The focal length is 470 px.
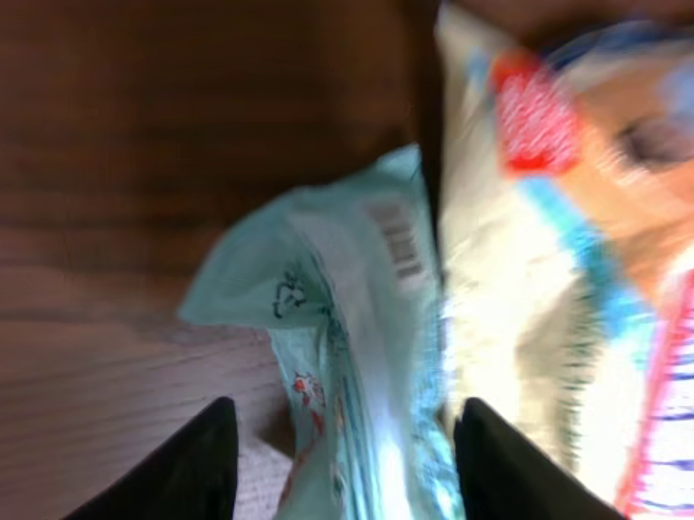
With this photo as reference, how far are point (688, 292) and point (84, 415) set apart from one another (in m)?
0.165

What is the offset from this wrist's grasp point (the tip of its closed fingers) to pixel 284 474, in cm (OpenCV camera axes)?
(-1.9, 3.6, 5.7)

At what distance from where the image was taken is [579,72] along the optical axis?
113 millimetres

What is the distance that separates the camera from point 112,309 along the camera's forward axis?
13.3 cm

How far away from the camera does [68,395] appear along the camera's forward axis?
133 millimetres

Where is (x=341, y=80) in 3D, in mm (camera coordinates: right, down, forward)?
(-2, -54, 141)

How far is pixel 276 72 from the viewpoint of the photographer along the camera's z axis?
5.36 inches

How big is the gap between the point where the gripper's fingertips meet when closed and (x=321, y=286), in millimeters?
31

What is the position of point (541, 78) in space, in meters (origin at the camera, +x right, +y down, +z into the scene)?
(0.043, -0.041, 0.105)

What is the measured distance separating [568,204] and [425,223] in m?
0.038

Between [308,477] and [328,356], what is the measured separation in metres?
0.033

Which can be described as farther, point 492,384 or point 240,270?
point 492,384

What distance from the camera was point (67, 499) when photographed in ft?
0.451

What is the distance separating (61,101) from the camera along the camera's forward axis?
0.407 ft

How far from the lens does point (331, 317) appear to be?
0.110 meters

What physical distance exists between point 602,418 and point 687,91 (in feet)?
0.290

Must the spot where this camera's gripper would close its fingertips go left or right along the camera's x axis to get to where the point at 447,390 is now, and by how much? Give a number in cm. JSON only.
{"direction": "right", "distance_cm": 3.2}

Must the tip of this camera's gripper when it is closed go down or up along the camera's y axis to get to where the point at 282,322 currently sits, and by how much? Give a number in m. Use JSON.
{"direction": "up", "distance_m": 0.019}

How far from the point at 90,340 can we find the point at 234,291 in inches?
2.06

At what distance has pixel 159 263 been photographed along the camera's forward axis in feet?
0.443

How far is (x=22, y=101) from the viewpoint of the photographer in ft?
0.399

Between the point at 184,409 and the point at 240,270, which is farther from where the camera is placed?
the point at 184,409

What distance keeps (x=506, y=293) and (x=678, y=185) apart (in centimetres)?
4.8

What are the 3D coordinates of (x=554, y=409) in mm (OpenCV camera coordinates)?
(59, 42, 133)
